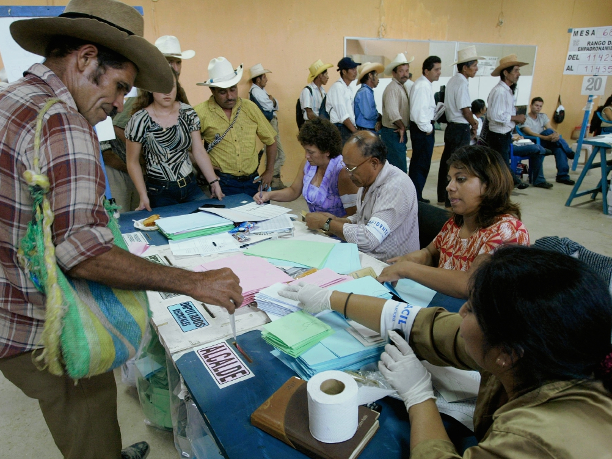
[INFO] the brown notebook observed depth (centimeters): 100.3
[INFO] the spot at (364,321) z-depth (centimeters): 131.6
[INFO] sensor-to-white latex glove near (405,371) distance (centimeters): 110.7
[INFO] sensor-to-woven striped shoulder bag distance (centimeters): 105.2
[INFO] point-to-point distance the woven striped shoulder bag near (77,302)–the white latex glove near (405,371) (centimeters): 75.4
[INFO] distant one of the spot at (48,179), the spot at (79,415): spot at (79,415)
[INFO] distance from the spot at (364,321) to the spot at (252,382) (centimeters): 35.2
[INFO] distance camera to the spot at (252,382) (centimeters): 117.9
